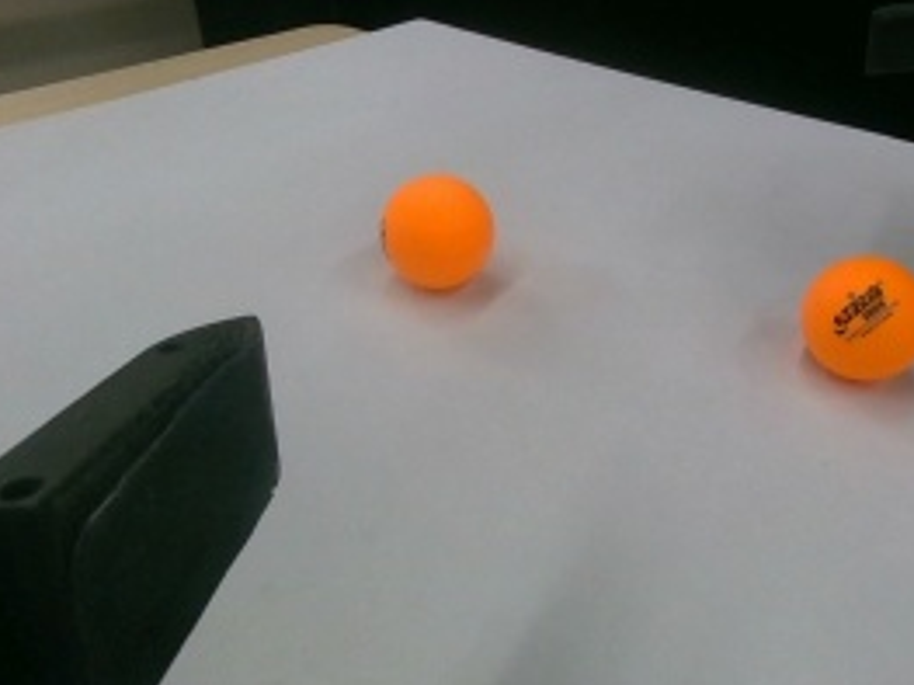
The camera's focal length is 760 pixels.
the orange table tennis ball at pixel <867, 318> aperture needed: 3.8 cm
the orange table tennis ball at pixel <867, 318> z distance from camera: 22.6 cm
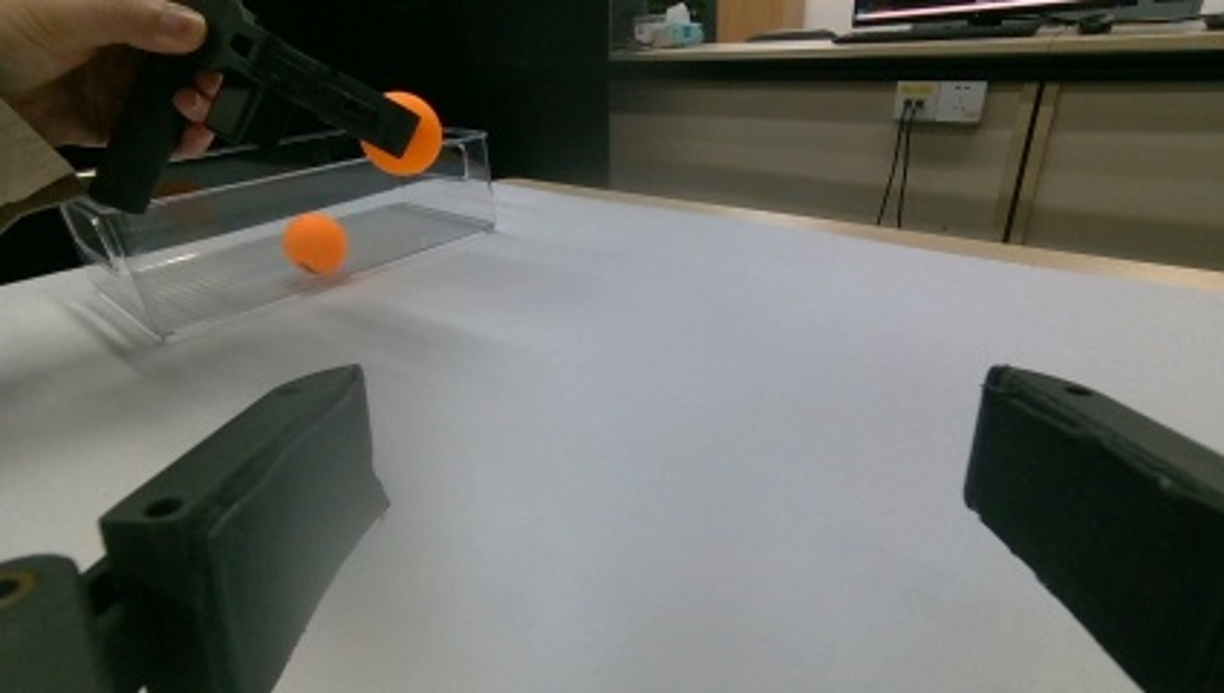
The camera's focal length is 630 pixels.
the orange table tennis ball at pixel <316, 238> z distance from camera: 39.7 cm
